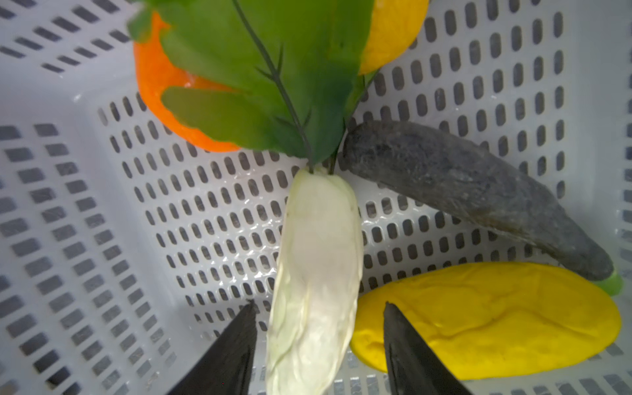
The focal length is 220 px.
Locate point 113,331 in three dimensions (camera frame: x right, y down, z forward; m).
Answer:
(-0.124, 0.080, 0.133)

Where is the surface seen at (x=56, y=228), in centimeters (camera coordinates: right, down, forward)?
(-14.2, 1.9, 11.9)

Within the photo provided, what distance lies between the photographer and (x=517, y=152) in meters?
0.13

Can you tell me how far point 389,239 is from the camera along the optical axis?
14.6cm

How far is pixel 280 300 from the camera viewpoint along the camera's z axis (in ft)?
0.34

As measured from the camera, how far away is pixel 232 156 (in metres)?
0.14

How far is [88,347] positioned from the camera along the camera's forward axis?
123 mm

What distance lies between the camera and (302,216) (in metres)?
0.10

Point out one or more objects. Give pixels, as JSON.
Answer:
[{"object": "lemon", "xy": [393, 30]}]

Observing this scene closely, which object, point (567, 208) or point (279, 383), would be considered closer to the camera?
point (279, 383)

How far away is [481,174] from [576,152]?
0.08 m

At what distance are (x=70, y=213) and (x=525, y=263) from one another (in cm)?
24.7

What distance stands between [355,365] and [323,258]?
9.2 cm

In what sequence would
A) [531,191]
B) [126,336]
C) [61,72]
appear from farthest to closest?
[126,336] → [61,72] → [531,191]

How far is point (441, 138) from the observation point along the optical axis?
9.1 cm

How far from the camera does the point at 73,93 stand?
0.429 feet

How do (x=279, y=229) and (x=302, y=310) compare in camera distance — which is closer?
(x=302, y=310)

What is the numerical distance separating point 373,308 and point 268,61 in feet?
0.40
